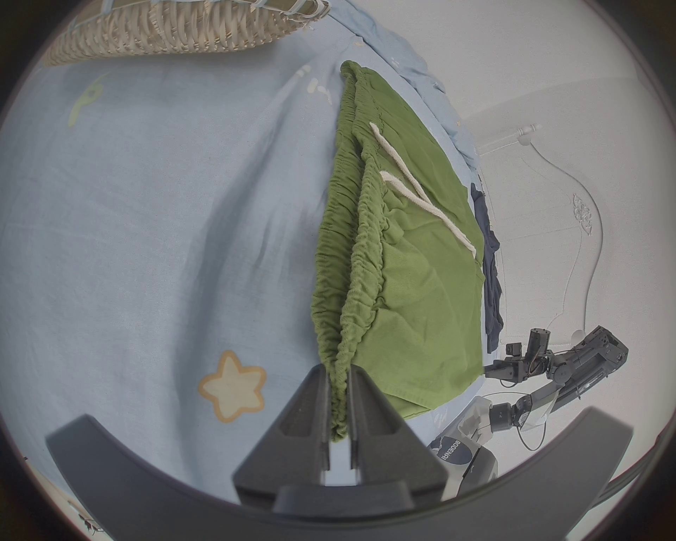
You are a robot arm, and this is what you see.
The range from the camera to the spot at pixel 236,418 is 2.8 in.
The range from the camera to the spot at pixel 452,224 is 7.6 in.
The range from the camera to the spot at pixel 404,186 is 5.6 in.
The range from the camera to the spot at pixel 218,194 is 3.2 in.
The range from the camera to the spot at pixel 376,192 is 4.5 in.
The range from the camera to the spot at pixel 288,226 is 4.2 in.
